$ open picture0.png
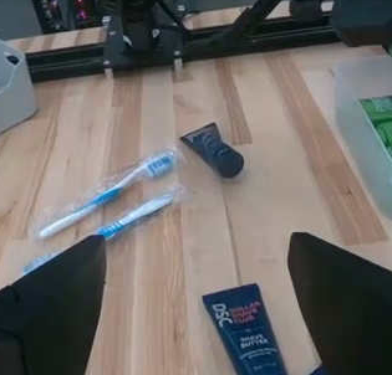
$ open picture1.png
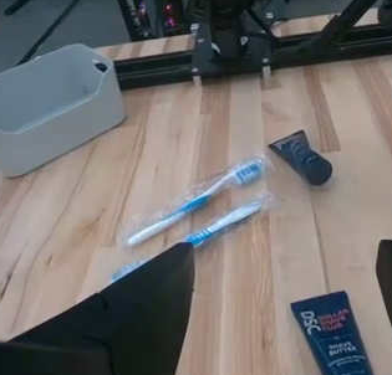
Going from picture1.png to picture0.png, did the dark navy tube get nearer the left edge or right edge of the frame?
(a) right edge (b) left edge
(b) left edge
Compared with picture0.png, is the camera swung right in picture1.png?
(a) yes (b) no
(b) no
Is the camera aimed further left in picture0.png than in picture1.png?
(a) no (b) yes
(a) no
